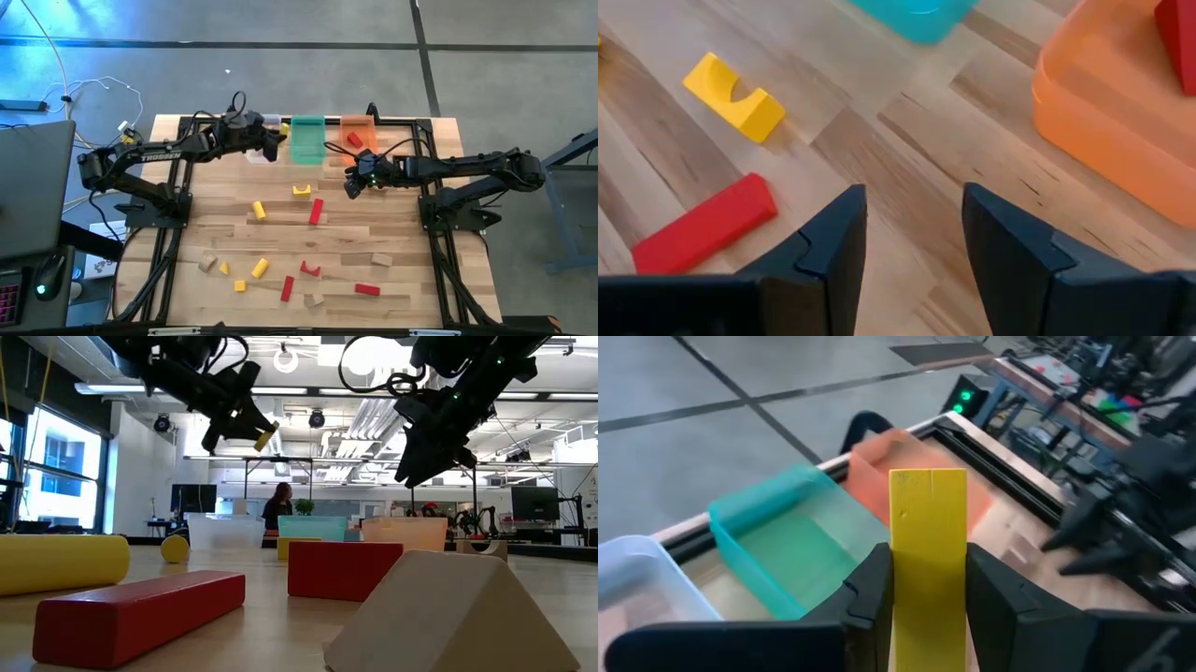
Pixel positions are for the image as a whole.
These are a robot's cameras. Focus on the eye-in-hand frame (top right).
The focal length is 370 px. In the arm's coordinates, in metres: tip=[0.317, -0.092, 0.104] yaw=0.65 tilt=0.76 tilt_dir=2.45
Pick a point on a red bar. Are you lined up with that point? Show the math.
Red bar: pixel (707, 228)
Spot straight below the gripper: (944, 241)
Offset right in the image: about -0.142 m
Offset up in the image: about 0.008 m
Image right, in the arm's axes = (cos(yaw), sin(yaw)) = (cos(0.65), sin(0.65)) = (0.796, 0.605)
Image up, in the arm's axes = (-sin(yaw), cos(yaw)) = (-0.605, 0.796)
Move = offset right * image right + offset up * image up = -0.142 * (0.796, 0.605) + 0.008 * (-0.605, 0.796) = (-0.118, -0.080) m
New position = tip + move = (0.317, -0.092) + (-0.118, -0.080) = (0.199, -0.172) m
Distance to move = sqrt((-0.118)^2 + (-0.080)^2) = 0.143 m
Lined up (within 0.02 m)? 0.143 >= 0.02, so no
